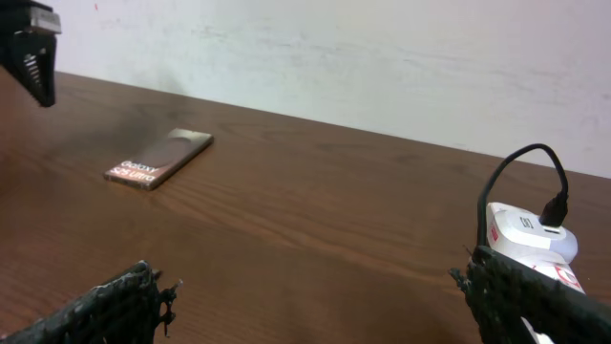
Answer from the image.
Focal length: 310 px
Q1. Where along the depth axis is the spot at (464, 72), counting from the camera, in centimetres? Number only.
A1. 50.7

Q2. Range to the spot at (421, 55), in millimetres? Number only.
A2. 517

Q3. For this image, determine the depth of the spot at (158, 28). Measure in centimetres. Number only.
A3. 64.9

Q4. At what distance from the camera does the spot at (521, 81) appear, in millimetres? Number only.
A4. 488

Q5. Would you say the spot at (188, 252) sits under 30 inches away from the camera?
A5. Yes.

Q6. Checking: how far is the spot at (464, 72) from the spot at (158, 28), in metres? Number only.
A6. 0.605

